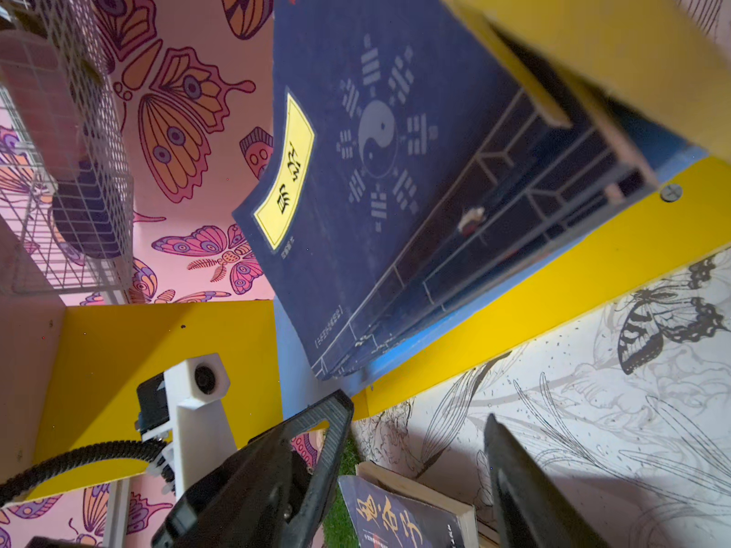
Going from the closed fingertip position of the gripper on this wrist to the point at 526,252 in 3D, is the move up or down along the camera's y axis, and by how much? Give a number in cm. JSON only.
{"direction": "up", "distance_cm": 5.4}

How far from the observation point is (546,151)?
0.227ft

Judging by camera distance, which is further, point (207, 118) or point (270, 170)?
point (207, 118)

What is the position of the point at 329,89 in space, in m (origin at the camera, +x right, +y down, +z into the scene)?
(-0.015, -0.074, 0.132)

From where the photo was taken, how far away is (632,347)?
19.1 centimetres

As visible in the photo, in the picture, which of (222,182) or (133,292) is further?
(133,292)

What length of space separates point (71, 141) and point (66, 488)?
0.343 m

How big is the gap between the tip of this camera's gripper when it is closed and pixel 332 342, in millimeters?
88

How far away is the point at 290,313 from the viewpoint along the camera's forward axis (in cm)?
21.1

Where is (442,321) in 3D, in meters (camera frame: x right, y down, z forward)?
(0.038, 0.022, 0.151)

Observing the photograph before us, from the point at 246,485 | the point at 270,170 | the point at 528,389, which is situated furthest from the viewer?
the point at 528,389

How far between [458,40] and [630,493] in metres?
0.268

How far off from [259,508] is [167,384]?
6.85 inches

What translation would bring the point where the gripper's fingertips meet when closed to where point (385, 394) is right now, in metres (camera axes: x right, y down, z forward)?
(0.025, 0.116, 0.361)

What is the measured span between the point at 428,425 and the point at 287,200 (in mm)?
315

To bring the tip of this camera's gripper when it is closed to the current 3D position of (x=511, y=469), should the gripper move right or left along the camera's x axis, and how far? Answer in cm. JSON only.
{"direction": "right", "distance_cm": 3.1}

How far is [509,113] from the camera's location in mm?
71

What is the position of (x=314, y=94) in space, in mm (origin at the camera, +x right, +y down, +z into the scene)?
(-23, -77, 142)

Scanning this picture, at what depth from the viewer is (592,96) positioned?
62 millimetres

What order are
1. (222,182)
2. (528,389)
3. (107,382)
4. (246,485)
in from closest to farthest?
(246,485) → (528,389) → (107,382) → (222,182)

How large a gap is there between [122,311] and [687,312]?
1.926ft

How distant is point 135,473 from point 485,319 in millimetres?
419

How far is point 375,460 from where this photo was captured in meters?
0.508

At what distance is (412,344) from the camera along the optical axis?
174 mm

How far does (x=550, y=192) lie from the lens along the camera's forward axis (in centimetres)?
7.1

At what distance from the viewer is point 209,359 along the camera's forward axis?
9.36 inches

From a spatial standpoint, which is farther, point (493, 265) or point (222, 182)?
point (222, 182)
